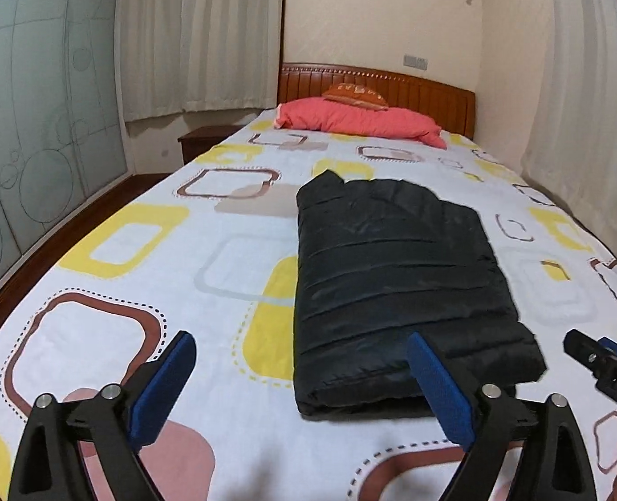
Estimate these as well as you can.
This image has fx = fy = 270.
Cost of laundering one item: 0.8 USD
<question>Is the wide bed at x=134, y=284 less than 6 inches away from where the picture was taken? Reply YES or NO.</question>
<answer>NO</answer>
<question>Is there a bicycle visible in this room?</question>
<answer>No, there is no bicycle visible in this room.</answer>
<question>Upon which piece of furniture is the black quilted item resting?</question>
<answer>On the bed.</answer>
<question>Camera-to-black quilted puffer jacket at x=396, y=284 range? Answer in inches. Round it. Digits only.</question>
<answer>10</answer>
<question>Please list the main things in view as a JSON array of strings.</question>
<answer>["bed", "patterned bedsheet", "black quilted item", "coral bedding", "small orange cushion", "wooden headboard", "curtains", "bedside table", "gripper fingers"]</answer>
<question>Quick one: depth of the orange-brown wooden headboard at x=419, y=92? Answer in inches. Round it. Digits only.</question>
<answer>58</answer>
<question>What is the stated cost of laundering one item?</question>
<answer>The stated cost of laundering one item is 0.8 USD.</answer>
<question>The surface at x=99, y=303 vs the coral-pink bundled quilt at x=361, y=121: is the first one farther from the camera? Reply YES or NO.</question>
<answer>NO</answer>
